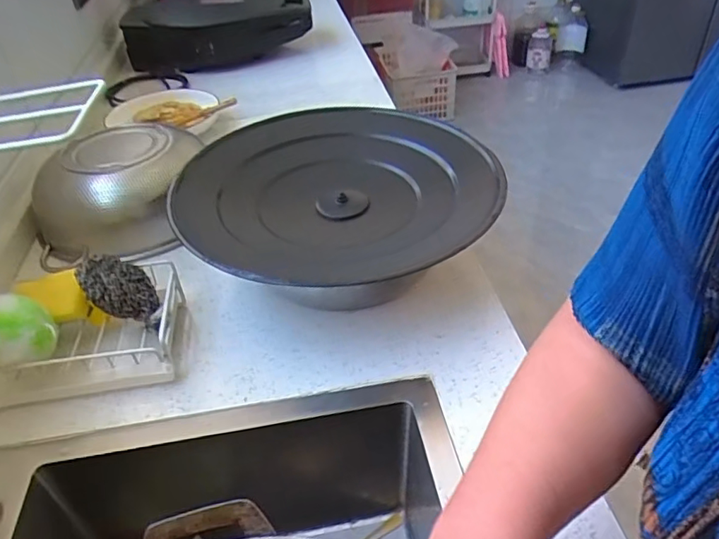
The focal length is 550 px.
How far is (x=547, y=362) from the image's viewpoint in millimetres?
343

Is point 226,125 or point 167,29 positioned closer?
point 226,125

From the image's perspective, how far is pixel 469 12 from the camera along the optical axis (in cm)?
256.0

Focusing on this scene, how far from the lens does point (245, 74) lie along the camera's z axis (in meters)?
1.25

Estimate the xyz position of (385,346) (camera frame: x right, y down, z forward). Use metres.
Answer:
(0.027, 0.081, 0.574)

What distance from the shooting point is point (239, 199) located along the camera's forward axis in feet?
2.03

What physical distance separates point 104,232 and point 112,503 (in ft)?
1.10

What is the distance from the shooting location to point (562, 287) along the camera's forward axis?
1.93 meters

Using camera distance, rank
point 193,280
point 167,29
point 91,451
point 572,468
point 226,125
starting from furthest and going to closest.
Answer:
point 167,29 > point 226,125 > point 193,280 > point 91,451 > point 572,468

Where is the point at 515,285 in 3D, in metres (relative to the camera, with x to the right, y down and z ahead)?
(0.545, 0.055, 1.914)

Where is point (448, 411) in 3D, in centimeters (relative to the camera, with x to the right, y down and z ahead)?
(8.2, 13.1, 50.6)

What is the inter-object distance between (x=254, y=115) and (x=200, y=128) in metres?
0.14

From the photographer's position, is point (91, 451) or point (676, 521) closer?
point (676, 521)

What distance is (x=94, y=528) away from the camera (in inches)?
22.18

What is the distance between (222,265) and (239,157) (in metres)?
0.22

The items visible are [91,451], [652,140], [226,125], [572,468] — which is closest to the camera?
[572,468]

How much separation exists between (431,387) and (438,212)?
0.602ft

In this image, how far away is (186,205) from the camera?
0.55 meters

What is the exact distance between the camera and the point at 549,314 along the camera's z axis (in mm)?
1887

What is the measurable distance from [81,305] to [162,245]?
180 mm

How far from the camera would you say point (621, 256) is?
0.30m

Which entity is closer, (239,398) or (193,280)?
(239,398)

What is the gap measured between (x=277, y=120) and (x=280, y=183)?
112mm
